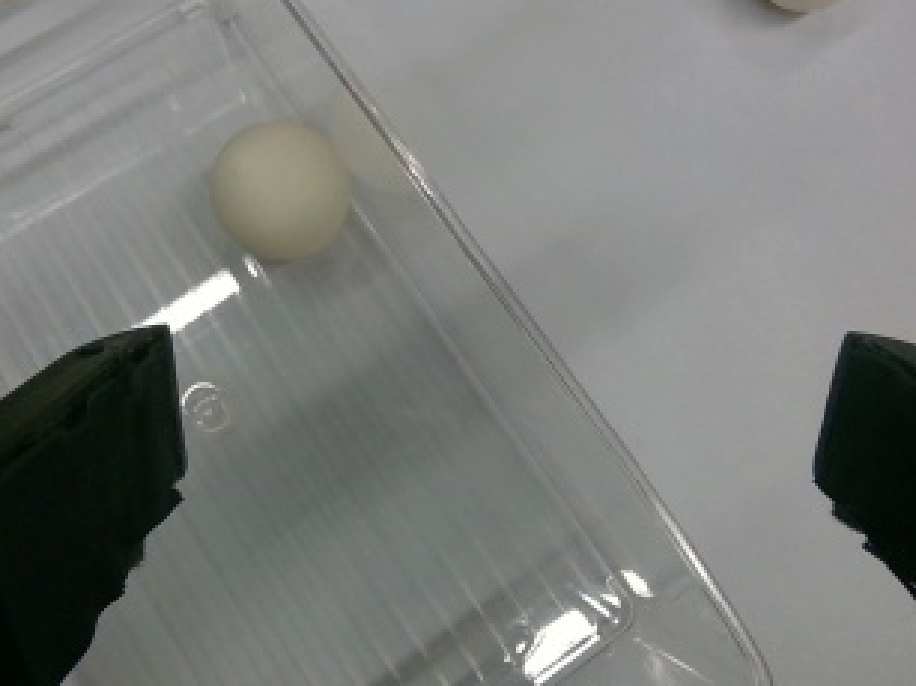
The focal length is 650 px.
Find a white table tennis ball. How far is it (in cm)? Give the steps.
Location: (281, 180)
Edges: (213, 190), (350, 190)
Span in the image = 350 − 213 = 137 px
Physical span ≈ 4.2 cm
Distance from the camera = focal length × physical span ÷ span in the image = 650 × 4.2 ÷ 137 = 19.9 cm
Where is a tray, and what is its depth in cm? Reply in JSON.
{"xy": [419, 535], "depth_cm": 19.9}
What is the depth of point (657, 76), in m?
0.228
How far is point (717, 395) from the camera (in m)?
0.211
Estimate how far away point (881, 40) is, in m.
0.234
